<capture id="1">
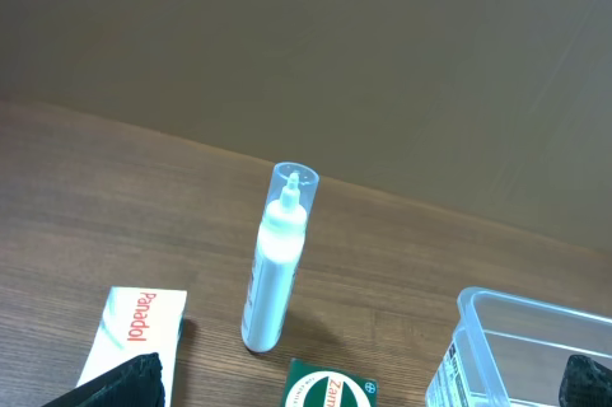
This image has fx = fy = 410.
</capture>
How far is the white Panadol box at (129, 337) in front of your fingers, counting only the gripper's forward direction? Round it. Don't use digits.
Twelve centimetres.
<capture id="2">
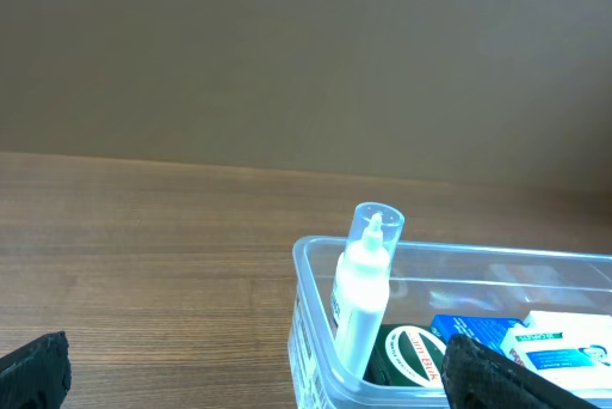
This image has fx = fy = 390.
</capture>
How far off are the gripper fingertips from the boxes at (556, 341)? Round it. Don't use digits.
Twenty-eight centimetres.
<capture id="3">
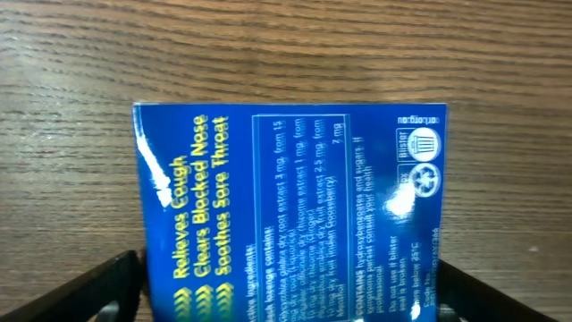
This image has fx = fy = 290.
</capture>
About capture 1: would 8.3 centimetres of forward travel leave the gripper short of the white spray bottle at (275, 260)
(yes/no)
Yes.
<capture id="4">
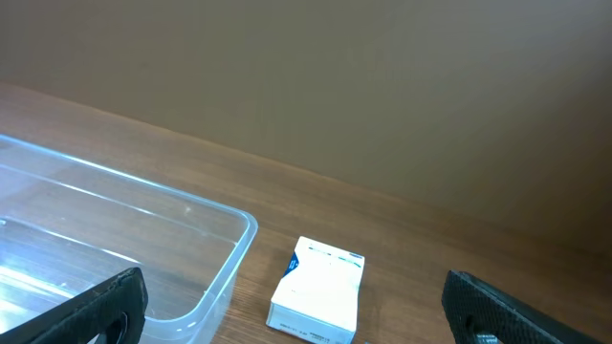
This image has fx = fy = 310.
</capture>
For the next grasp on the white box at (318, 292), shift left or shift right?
Right.
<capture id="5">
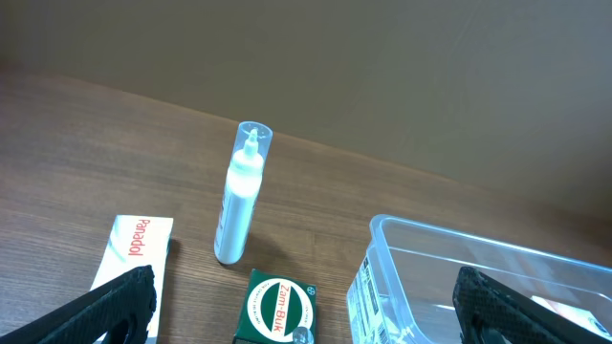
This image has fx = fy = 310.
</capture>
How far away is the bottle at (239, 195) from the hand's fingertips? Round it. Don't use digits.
Eighteen centimetres.
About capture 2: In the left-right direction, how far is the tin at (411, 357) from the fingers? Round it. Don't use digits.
Eleven centimetres right.
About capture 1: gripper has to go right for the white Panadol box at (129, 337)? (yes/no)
No.
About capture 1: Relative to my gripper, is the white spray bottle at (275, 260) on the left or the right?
Left.
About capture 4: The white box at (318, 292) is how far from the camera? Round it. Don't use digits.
Thirty centimetres.
